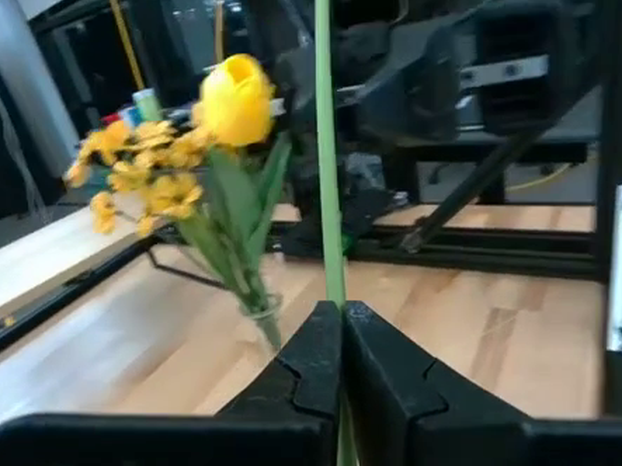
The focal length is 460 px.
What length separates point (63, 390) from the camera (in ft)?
1.713

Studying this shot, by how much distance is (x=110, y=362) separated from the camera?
1.822 ft

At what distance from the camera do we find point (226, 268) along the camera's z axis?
0.327 meters

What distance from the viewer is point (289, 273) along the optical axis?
0.657 m

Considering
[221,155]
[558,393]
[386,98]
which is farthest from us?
[558,393]

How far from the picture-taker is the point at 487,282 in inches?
21.16

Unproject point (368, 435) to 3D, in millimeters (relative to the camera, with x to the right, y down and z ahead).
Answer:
(9, 34, 75)

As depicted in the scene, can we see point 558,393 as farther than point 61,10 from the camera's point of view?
No

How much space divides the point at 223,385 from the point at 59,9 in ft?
16.020

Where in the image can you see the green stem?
[325,141]

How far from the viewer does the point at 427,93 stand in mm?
217

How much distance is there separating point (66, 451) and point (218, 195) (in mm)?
252

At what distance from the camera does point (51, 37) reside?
4357mm

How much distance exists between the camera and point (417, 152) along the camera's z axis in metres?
0.889

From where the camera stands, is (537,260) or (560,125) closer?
(537,260)

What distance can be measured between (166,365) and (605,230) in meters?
0.493

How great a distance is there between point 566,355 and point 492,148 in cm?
46.0

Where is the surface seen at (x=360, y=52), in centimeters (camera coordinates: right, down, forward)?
(2.7, -10.1, 25.8)
